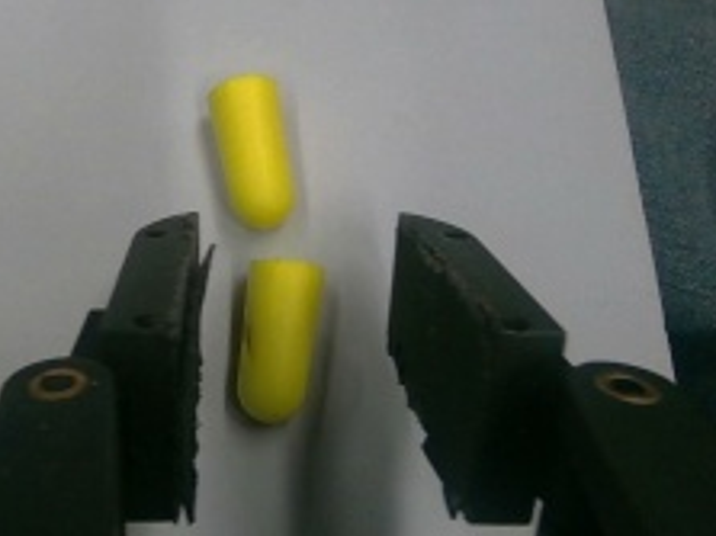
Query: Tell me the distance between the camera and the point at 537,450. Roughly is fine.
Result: It's about 76 mm away.
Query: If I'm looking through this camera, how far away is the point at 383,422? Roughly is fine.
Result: Maybe 117 mm.
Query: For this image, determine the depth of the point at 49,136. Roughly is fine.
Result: Looks like 117 mm.
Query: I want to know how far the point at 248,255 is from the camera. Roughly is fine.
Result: The point at 248,255 sits about 119 mm away.
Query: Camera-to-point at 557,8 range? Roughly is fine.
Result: It's 138 mm away.
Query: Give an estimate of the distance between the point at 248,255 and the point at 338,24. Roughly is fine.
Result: Estimated: 48 mm.
